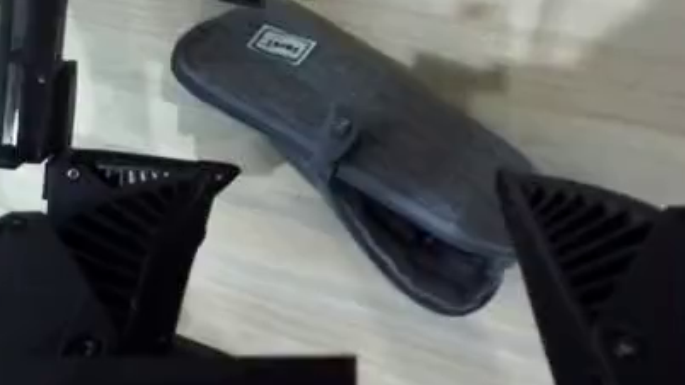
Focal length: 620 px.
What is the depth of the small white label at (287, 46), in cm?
37.4
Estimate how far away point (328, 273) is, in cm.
44.3
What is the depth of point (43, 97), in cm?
30.0
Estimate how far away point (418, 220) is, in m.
0.30
